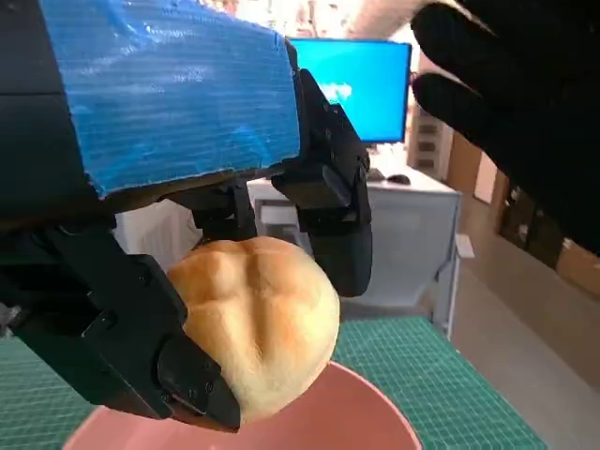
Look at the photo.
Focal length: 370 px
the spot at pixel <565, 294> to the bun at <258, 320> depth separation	7.0 ft
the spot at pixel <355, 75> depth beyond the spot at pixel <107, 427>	3.4 ft
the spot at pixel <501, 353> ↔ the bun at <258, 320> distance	6.2 ft
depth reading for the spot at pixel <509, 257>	9.4 ft
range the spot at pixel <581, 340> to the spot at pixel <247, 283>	7.4 ft
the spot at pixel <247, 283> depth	0.4 ft
